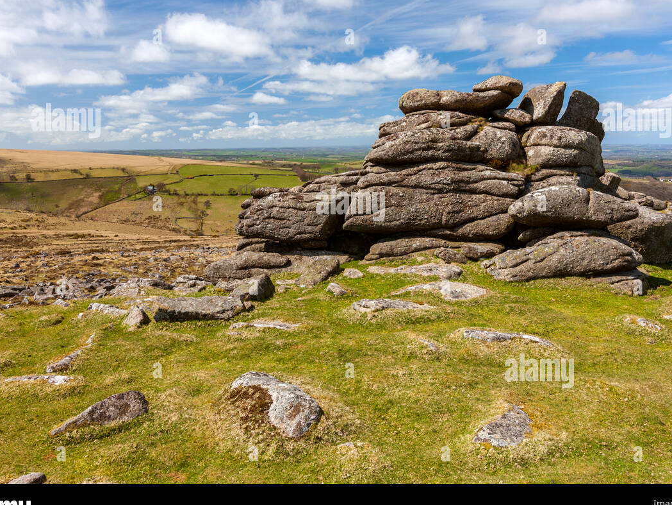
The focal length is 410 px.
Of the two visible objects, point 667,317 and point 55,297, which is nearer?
point 667,317

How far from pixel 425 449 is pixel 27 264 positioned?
58.7 metres

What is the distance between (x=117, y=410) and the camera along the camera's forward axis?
1592 centimetres

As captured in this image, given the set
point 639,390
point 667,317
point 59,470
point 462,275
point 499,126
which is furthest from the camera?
point 499,126

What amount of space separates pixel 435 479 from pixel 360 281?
68.2 ft

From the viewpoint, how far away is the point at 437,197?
117 feet

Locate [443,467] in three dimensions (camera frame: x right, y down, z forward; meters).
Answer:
(3.30, 6.51, 12.59)

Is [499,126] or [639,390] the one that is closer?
[639,390]

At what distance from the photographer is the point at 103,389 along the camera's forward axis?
18.7 metres

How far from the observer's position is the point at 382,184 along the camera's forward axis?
37.3 m

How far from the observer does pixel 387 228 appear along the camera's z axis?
37.0 meters

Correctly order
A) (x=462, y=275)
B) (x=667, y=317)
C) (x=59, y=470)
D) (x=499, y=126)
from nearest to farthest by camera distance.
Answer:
(x=59, y=470), (x=667, y=317), (x=462, y=275), (x=499, y=126)

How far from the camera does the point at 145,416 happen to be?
16107mm

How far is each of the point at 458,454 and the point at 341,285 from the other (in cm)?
1867

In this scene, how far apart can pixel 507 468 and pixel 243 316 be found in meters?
18.1

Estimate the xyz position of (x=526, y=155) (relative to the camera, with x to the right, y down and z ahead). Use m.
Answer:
(18.19, -9.24, 37.66)

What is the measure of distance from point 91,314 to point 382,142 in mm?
27803

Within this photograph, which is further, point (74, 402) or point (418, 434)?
point (74, 402)

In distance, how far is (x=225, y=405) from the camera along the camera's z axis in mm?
15805

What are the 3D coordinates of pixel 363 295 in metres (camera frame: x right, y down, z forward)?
(2.03, 3.05, 29.46)

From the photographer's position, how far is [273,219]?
3930cm

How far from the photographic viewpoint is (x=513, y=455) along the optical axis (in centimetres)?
1281

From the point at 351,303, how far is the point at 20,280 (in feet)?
121
